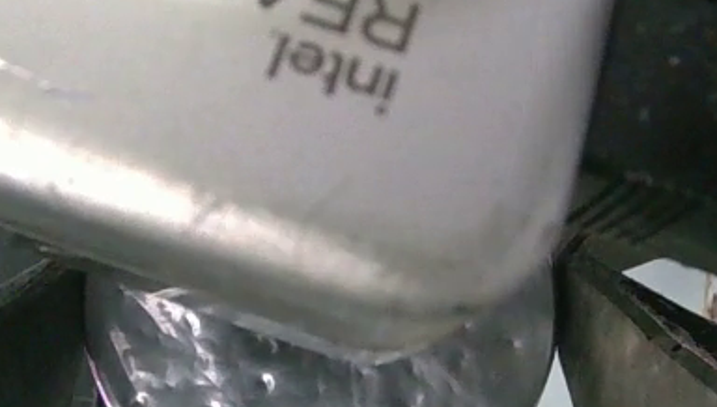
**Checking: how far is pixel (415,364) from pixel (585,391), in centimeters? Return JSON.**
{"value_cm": 2.8}

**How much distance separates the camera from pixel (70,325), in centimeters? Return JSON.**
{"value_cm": 13.7}

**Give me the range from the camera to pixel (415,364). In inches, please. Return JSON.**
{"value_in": 5.5}

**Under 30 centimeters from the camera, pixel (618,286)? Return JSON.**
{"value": true}

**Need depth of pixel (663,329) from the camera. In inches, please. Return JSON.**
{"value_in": 4.1}

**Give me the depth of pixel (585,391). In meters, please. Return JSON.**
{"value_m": 0.130}

